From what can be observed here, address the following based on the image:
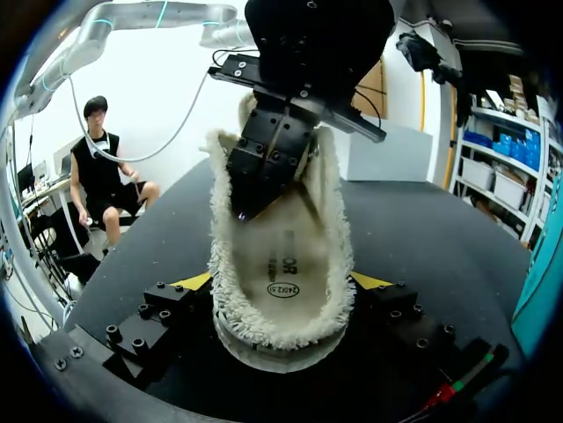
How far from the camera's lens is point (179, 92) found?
1.19m

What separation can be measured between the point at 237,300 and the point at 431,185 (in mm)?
562

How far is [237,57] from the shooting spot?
0.314ft

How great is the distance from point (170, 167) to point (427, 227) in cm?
179.2

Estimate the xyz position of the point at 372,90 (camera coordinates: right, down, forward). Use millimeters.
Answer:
(809, -1047, 1260)

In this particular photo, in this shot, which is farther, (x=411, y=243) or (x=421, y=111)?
(x=421, y=111)

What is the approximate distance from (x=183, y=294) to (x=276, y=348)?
0.151 feet

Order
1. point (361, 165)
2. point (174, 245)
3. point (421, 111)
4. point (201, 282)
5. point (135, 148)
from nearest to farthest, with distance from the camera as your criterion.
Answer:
point (201, 282) < point (174, 245) < point (361, 165) < point (421, 111) < point (135, 148)

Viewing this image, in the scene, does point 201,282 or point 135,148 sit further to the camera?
point 135,148

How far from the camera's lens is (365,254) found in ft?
0.52

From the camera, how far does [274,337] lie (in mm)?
49

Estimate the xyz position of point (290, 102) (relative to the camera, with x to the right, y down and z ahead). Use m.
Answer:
(0.006, -0.068, 0.106)

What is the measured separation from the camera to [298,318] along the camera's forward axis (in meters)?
0.08

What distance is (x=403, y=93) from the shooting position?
3.638 ft

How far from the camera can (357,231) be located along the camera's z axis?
0.639 feet

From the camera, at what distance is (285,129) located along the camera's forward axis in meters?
0.12

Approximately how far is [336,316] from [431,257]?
0.16 m

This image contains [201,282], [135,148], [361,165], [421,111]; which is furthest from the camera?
[135,148]

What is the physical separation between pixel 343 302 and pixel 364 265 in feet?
0.31

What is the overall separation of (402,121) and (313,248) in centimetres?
168.9

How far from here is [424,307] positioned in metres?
0.09

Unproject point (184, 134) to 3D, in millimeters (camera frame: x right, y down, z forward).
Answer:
(-838, -639, 1356)

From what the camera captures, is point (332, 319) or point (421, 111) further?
point (421, 111)
